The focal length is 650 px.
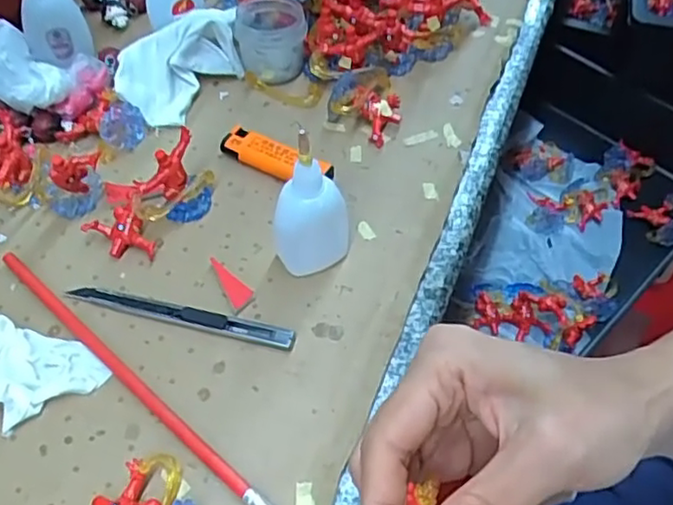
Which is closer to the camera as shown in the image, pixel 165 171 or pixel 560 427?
pixel 560 427

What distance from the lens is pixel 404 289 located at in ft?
1.284

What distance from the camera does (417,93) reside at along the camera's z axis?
0.493 meters

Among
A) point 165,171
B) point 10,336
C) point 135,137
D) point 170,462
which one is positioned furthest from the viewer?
point 135,137

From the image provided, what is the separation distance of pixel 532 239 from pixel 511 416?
51.8cm

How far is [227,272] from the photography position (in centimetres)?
39.1

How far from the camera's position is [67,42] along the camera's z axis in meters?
0.501

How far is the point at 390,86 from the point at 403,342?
21.0cm

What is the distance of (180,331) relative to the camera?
0.370 m

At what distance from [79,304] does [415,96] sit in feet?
0.927

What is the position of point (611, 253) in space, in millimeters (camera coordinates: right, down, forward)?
(302, 1, 715)

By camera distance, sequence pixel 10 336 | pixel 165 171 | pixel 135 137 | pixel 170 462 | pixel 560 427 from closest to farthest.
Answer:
1. pixel 560 427
2. pixel 170 462
3. pixel 10 336
4. pixel 165 171
5. pixel 135 137

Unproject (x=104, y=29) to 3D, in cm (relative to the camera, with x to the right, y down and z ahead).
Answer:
(-20.2, -19.4, 55.5)

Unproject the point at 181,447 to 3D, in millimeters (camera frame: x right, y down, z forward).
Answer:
(-79, 100, 330)

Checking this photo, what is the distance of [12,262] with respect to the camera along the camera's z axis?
395 mm

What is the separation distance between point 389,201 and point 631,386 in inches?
8.88

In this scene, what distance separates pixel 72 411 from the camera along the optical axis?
34.4cm

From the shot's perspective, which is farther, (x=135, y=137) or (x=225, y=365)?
(x=135, y=137)

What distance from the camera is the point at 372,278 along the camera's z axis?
39.4cm

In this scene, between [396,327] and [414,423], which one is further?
[396,327]

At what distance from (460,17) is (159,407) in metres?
0.406

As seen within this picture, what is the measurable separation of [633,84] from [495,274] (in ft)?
0.980

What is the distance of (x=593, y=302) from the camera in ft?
2.159
